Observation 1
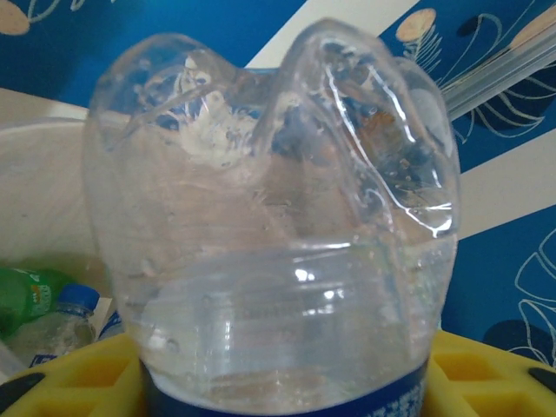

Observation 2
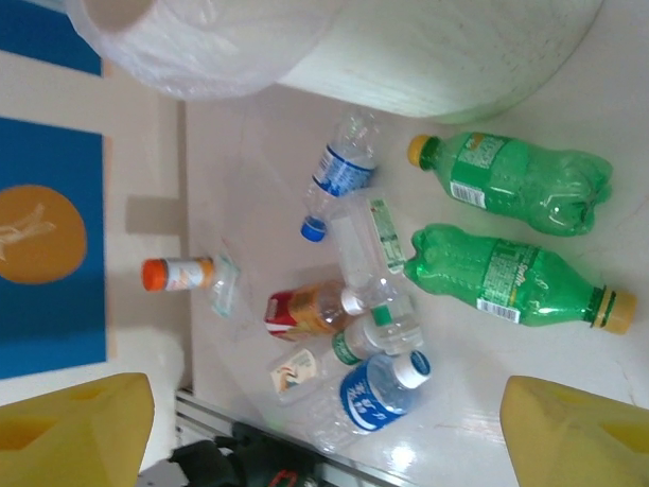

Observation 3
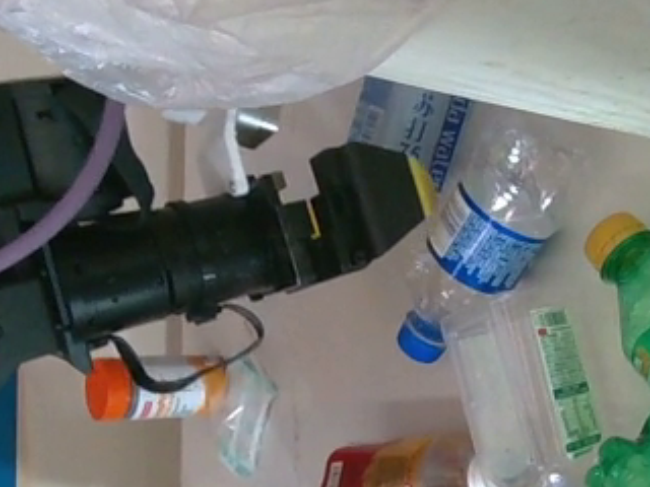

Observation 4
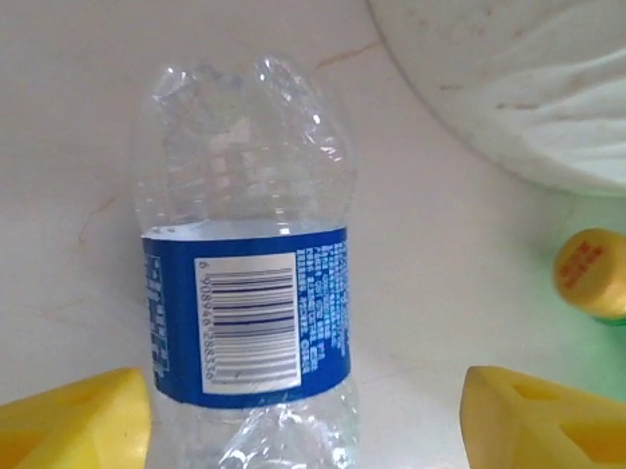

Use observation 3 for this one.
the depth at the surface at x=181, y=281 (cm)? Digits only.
38.5

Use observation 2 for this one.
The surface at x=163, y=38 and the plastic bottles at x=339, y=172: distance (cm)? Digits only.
26.5

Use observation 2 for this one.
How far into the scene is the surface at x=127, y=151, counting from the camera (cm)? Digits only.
79.0

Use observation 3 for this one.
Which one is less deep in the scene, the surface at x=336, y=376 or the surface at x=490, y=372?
surface at x=490, y=372

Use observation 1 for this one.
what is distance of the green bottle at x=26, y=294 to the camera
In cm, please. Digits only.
29.2

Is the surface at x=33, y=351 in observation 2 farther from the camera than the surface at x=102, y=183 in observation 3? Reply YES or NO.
YES

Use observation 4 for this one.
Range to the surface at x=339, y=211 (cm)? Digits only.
19.2

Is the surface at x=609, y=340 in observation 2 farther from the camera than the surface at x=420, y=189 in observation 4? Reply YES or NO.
YES

